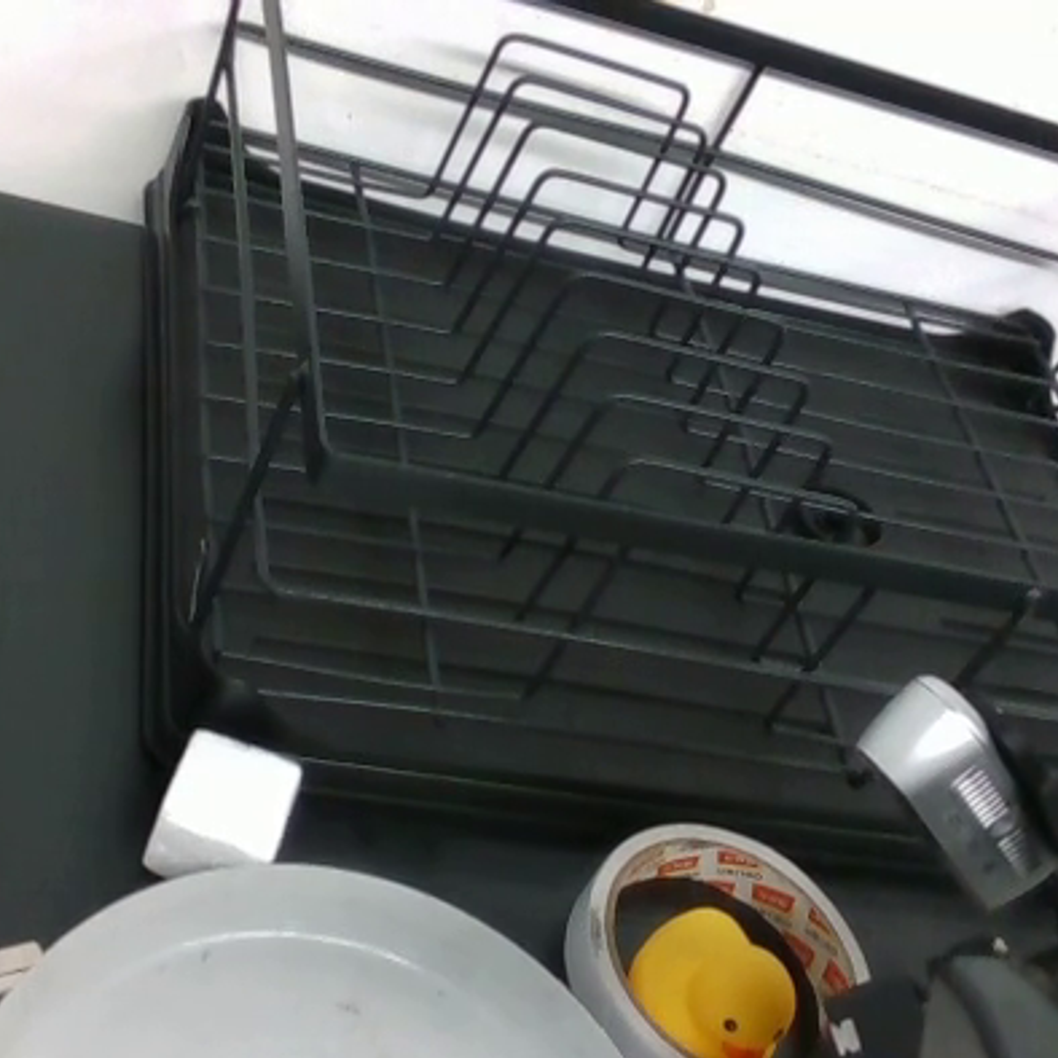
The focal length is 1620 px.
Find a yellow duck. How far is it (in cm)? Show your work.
Pixel: (712, 992)
Edges: (653, 933), (775, 1046)
Apparent size = sqrt((775 - 653)**2 + (1046 - 933)**2) = 166 px
True size ~ 5.0 cm
Distance = focal length * true size / apparent size = 1620 * 5.0 / 166 = 48.8 cm
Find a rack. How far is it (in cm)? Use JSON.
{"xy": [565, 328], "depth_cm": 70.5}
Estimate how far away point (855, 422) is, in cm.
71.9
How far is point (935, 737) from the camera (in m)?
0.386
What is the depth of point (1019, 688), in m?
0.648
